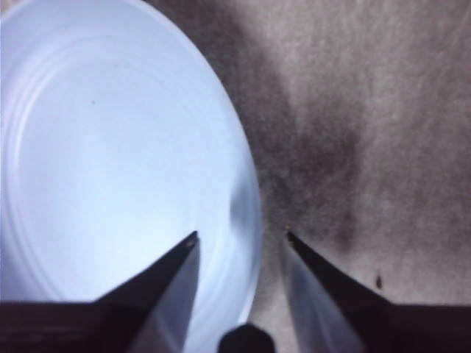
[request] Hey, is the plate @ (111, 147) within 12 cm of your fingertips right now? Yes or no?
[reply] yes
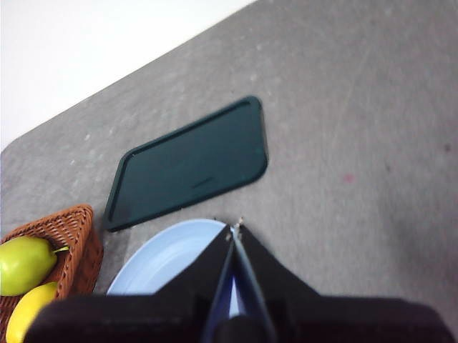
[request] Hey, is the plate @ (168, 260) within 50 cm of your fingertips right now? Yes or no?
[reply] yes
